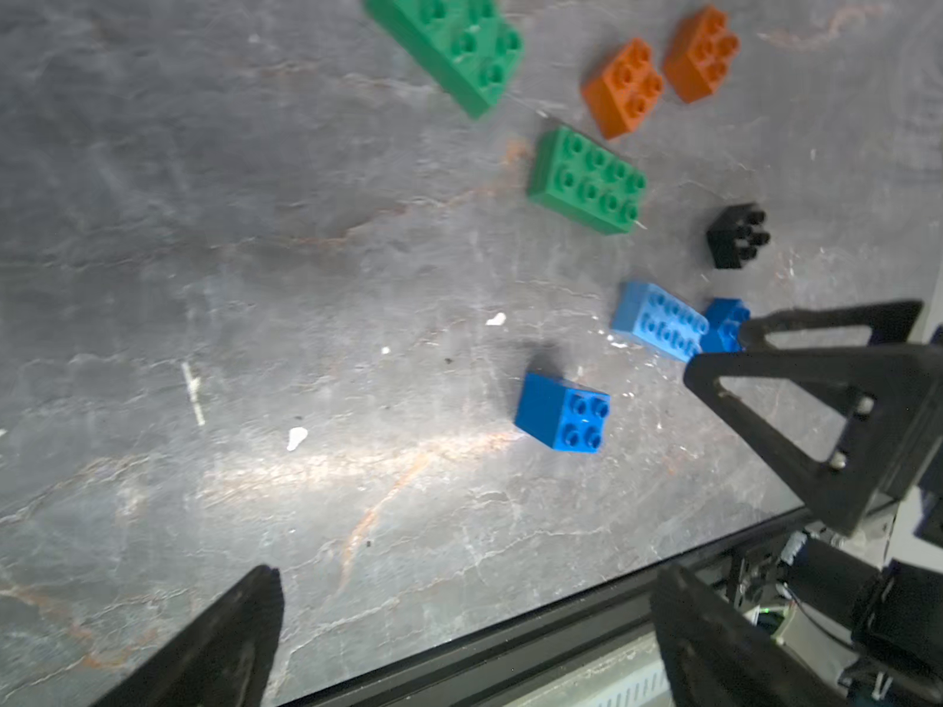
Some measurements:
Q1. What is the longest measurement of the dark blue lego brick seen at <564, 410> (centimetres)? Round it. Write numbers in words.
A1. Five centimetres

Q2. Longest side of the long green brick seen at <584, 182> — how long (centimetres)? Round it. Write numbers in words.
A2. Six centimetres

